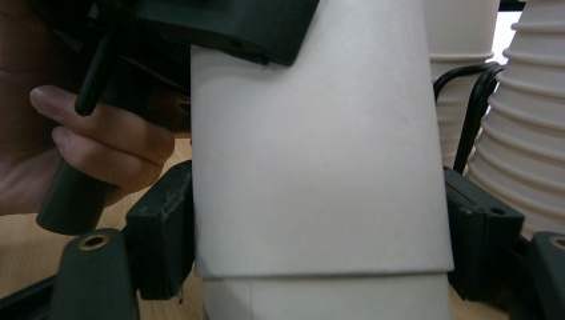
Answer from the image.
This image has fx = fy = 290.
From this vantage point, how far off is the surface at (173, 44)? Reply in plain English.
Its depth is about 117 mm.
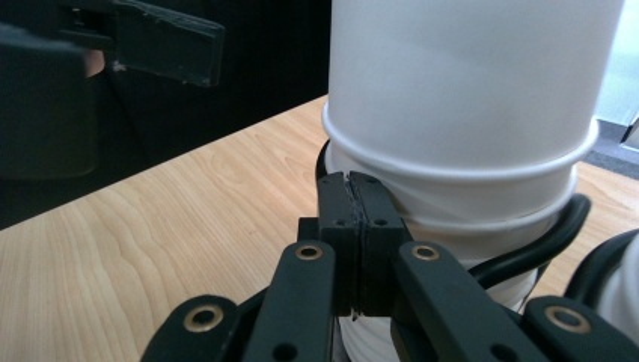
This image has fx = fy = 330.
From this vantage point, how far off is the surface at (614, 201)? Reply in plain English.
Its depth is about 273 mm.
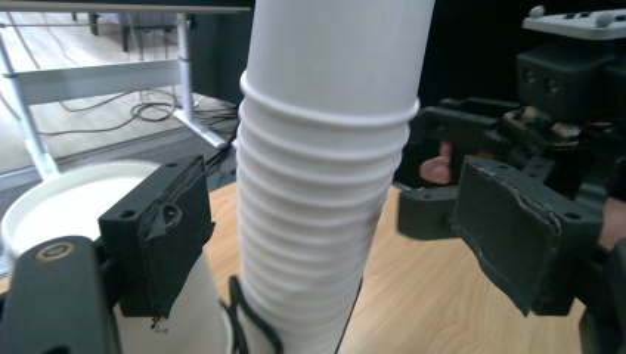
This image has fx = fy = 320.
From this vantage point, how far off is the surface at (349, 182)? Reply in plain English.
Its depth is about 143 mm.
